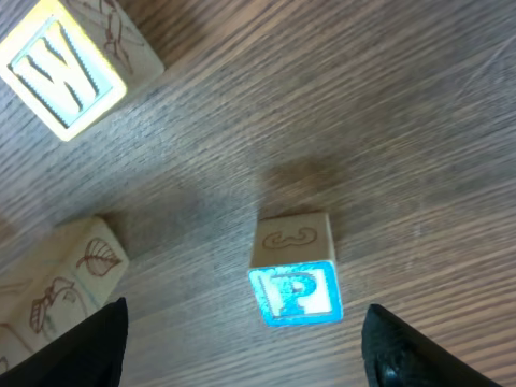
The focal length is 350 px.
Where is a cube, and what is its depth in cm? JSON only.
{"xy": [292, 273], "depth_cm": 11.9}
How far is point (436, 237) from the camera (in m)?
0.14
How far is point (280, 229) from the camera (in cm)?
13.7
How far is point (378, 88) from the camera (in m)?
0.11
